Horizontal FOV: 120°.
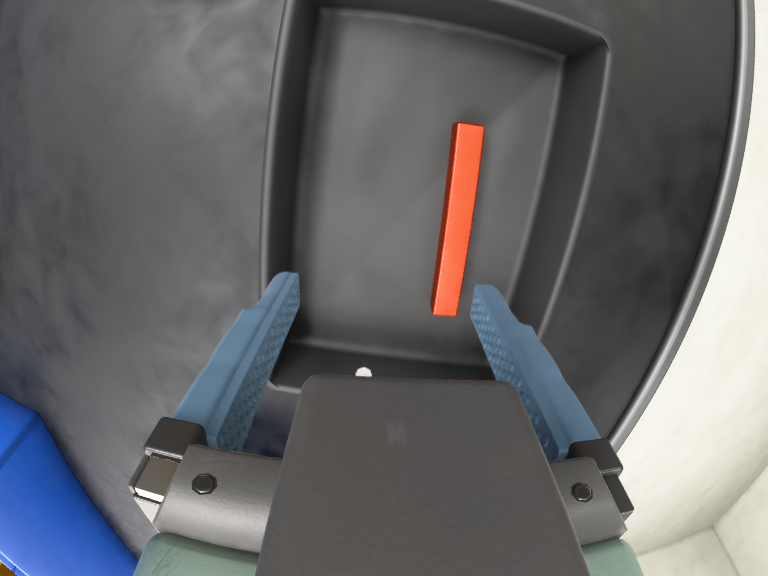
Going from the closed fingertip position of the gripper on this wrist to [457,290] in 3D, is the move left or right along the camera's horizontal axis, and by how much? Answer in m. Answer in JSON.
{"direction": "right", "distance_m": 0.048}

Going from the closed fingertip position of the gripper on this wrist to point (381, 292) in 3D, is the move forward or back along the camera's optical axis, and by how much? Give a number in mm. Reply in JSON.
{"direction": "forward", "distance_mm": 95}

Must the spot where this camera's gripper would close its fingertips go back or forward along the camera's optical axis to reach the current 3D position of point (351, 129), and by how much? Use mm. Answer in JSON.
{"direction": "forward", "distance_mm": 49}

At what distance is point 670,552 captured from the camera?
2.33m

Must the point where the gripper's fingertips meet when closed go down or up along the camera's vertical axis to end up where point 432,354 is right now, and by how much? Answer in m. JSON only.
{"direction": "down", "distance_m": 0.050}

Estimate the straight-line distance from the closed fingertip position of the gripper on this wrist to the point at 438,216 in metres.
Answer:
0.10

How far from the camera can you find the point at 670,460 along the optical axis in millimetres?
1693

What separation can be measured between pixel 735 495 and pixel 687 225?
4.71 m

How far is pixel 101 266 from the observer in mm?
263

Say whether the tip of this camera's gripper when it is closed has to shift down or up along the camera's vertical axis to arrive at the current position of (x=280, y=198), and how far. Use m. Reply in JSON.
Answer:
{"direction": "up", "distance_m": 0.054}

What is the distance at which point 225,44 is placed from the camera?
19.5cm

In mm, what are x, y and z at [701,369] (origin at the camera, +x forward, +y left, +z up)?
(1378, -1672, -429)

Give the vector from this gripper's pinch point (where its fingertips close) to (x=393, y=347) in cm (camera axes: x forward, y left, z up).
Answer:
(11.5, -0.6, -4.3)

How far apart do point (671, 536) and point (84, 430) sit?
182.90 inches

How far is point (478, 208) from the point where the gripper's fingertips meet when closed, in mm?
109

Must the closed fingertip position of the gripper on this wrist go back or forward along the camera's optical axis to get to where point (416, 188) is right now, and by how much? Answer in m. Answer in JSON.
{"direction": "forward", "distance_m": 0.064}

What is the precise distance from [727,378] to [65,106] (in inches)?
105.59

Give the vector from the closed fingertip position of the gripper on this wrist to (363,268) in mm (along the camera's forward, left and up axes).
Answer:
(88, 16, 17)

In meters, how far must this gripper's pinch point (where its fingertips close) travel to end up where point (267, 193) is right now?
0.08

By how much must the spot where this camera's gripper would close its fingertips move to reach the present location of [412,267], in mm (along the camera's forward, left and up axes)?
(87, -19, 18)
